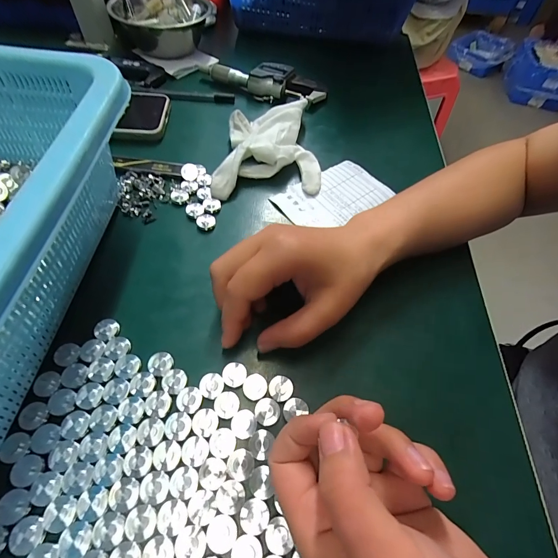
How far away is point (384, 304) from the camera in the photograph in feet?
0.782

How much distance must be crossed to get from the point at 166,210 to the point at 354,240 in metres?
0.174

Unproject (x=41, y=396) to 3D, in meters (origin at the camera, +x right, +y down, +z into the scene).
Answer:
(-0.144, 0.071, 0.191)

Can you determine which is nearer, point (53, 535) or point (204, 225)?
point (53, 535)

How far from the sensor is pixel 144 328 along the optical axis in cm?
22.0

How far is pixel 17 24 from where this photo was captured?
46.1 cm

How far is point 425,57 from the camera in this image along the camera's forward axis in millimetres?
1185

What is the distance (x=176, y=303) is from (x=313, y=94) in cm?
30.5

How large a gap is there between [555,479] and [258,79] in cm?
46.6

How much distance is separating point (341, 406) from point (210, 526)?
9.3 cm

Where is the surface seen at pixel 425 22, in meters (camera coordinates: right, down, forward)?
(0.498, -0.872, 1.071)

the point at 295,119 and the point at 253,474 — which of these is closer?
the point at 253,474

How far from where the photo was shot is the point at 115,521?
16.0cm

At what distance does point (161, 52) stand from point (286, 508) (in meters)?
0.506

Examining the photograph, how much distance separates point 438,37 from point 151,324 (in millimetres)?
1433

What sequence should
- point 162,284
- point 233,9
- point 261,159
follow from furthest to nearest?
point 233,9
point 261,159
point 162,284

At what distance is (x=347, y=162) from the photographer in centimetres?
32.8

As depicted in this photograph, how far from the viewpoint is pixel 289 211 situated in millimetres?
290

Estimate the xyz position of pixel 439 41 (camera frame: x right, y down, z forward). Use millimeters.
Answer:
(583, -862, 1145)

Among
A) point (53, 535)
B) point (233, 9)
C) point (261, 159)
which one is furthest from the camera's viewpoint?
point (233, 9)

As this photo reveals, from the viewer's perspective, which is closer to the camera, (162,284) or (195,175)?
(162,284)

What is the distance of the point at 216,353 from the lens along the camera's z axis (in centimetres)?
21.2

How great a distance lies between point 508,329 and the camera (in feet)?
2.143
